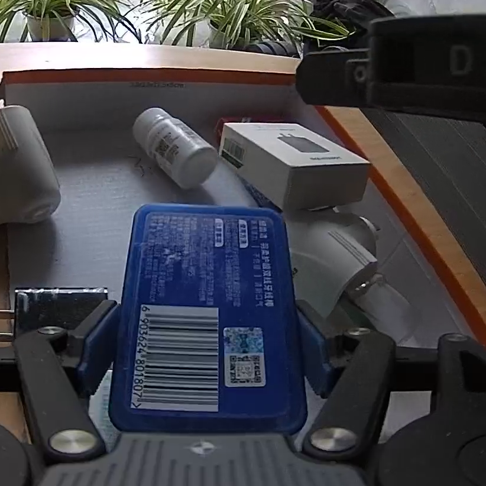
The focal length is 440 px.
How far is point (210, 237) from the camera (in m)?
0.147
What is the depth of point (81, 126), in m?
0.302
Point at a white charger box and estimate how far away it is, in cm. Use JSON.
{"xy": [301, 169], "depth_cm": 21.5}
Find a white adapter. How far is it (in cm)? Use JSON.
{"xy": [5, 180], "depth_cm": 21.1}
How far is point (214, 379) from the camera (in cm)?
11.5
